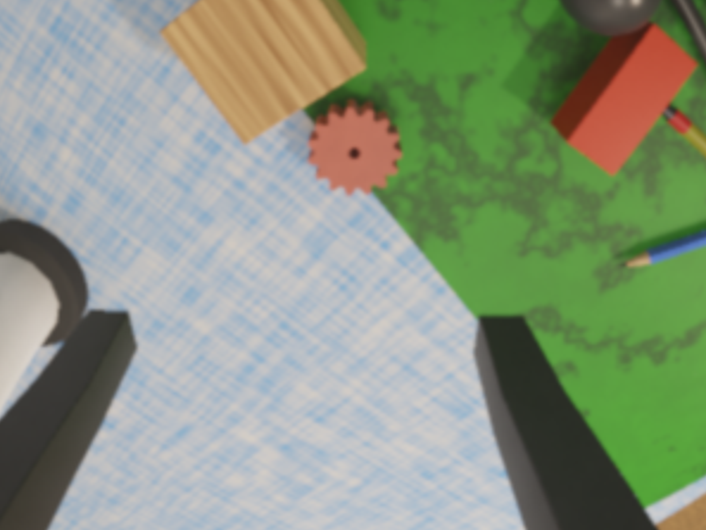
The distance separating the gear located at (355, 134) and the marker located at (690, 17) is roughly 18.5 cm.
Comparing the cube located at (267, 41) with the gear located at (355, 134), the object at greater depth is the gear.
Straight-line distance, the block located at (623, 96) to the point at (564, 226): 9.3 cm.
